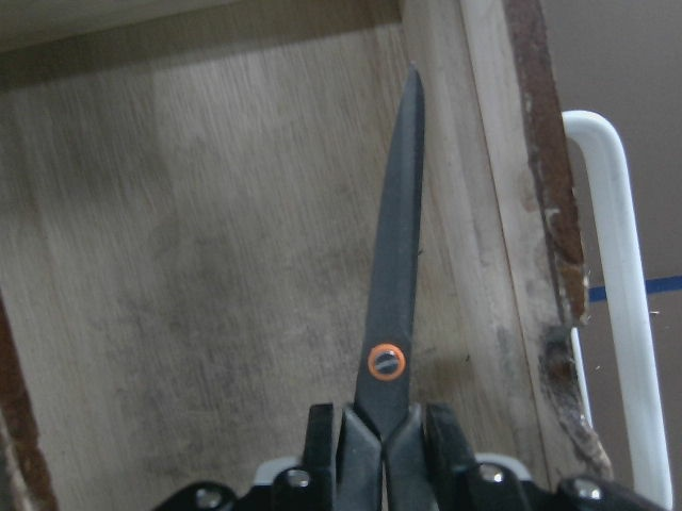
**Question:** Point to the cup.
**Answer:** I can't tell, because I don't see any cup.

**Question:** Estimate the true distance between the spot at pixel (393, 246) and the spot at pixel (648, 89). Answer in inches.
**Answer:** About 11.0 inches

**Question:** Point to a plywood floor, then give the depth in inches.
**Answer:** (193, 267), 7.7 inches

